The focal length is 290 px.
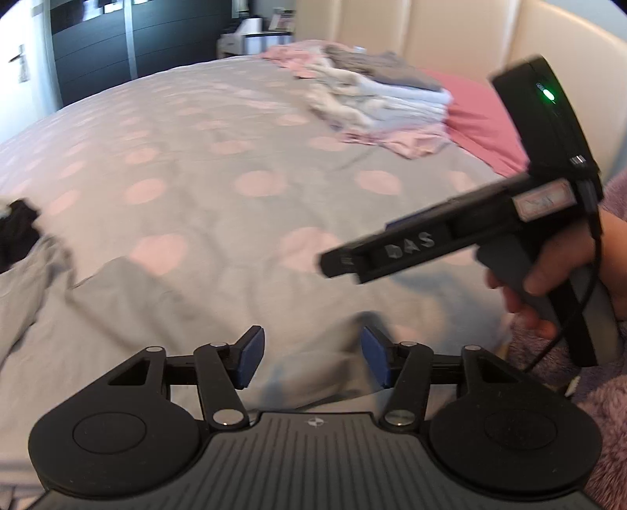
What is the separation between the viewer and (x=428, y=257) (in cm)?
13.4

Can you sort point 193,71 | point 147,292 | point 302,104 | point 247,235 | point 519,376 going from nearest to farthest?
point 519,376 < point 147,292 < point 247,235 < point 302,104 < point 193,71

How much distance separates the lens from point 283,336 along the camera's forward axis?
0.240 meters

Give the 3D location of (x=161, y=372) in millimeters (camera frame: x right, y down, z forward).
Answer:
(-47, 34, 76)

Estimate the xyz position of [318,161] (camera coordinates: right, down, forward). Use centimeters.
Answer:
(0.4, -15.9, 45.3)

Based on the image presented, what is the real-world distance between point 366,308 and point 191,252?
191 mm

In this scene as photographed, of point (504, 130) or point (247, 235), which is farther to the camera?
point (504, 130)

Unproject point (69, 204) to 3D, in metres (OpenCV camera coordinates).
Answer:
(-0.399, -0.091, 0.344)

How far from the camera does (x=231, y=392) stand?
0.228 ft

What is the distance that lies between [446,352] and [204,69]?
1.394m

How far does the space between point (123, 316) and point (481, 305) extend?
1.203 feet

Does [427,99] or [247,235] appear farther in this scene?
[427,99]

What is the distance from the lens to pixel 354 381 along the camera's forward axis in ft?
0.692

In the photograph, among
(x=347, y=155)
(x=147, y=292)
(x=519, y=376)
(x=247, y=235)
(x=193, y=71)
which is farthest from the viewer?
(x=193, y=71)

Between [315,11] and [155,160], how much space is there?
1445 mm

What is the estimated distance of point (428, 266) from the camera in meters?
0.308

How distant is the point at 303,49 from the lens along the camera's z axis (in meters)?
1.058

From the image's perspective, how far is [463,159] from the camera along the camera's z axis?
1.710 feet

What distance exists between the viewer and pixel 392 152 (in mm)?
502

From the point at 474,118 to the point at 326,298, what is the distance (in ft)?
1.987

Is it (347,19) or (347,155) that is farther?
(347,19)

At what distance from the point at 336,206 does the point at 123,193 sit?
1.038 feet

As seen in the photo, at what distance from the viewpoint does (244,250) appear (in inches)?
12.03
